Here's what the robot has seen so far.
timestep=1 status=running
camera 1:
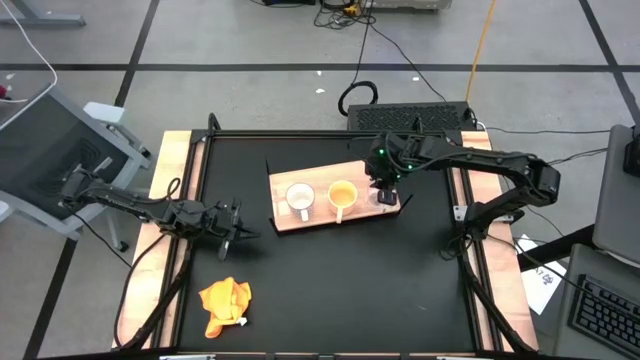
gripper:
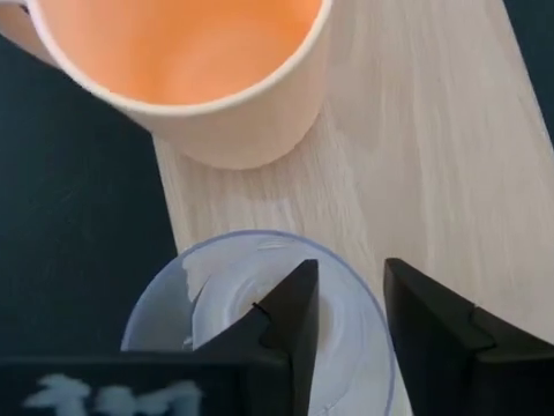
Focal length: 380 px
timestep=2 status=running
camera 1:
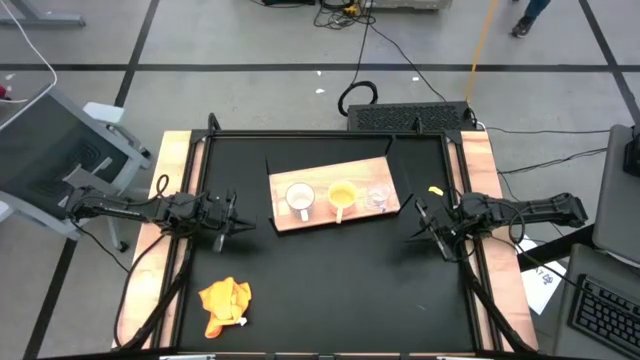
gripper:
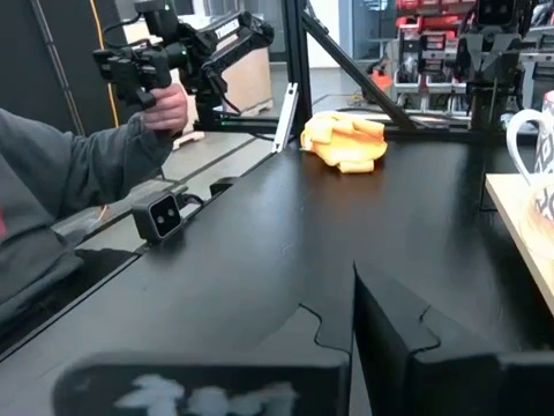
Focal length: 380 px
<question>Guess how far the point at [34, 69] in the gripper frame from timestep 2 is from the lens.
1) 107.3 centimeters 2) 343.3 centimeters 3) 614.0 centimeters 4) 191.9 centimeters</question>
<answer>4) 191.9 centimeters</answer>
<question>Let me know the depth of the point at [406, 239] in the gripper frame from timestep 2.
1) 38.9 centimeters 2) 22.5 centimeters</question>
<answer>1) 38.9 centimeters</answer>
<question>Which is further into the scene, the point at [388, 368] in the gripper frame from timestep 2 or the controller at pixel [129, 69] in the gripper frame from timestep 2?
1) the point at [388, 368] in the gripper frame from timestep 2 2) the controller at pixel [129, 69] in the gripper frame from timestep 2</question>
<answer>2) the controller at pixel [129, 69] in the gripper frame from timestep 2</answer>
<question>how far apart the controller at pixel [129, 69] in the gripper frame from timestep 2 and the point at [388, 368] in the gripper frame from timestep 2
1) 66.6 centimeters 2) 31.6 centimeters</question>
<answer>1) 66.6 centimeters</answer>
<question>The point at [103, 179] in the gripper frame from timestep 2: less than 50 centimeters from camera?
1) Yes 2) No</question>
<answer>2) No</answer>
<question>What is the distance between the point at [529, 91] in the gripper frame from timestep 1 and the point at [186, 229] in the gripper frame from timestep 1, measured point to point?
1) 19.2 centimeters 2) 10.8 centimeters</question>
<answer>1) 19.2 centimeters</answer>
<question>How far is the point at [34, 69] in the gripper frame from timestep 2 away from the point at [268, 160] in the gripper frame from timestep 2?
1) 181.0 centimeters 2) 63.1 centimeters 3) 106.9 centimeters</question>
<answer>1) 181.0 centimeters</answer>
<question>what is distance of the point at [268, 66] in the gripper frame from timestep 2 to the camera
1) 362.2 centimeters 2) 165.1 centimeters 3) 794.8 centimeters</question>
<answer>1) 362.2 centimeters</answer>
